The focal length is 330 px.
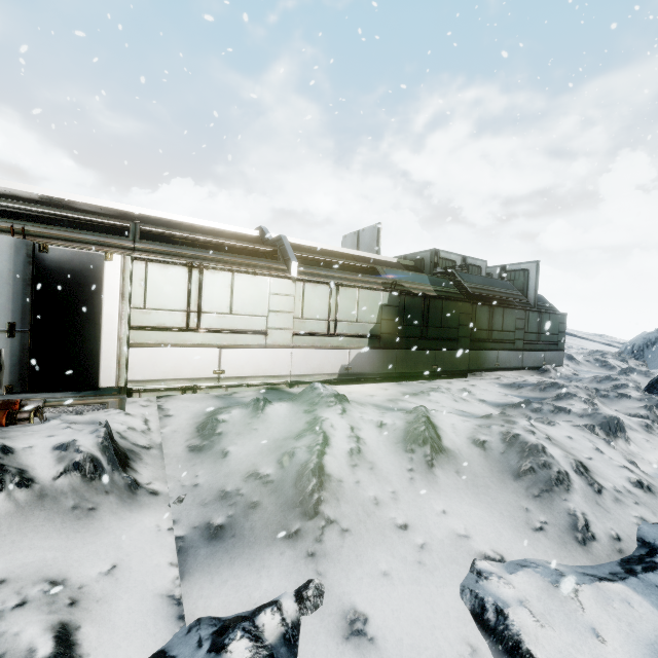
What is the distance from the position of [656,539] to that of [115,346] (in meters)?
9.15

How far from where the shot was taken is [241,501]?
404 cm

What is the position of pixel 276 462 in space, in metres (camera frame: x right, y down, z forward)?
(-0.74, 1.86, 4.59)

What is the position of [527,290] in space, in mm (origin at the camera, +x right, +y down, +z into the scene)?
(9245, -1792, 15289)

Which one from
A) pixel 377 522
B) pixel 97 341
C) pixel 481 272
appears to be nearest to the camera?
pixel 377 522

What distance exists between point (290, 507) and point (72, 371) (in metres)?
5.27

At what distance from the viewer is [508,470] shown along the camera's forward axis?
518 centimetres

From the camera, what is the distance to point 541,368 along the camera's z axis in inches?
584

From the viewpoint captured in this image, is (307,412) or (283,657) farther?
(307,412)

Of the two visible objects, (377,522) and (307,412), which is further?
(307,412)

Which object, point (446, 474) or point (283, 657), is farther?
point (446, 474)

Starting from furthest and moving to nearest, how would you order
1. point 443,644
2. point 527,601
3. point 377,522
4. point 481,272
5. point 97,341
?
point 481,272
point 97,341
point 377,522
point 527,601
point 443,644

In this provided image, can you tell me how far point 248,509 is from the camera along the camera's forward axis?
3930 millimetres

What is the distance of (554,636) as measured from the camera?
284 cm

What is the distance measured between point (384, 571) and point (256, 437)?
2665mm

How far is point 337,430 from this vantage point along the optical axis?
17.5ft

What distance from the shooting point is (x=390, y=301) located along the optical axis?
1016cm

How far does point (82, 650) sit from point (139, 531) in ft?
3.90

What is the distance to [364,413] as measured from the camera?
616cm

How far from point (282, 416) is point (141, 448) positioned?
219 centimetres

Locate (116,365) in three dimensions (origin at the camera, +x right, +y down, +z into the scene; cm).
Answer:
(-433, 74, 671)

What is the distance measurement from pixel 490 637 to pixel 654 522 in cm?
356

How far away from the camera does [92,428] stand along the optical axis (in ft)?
14.1
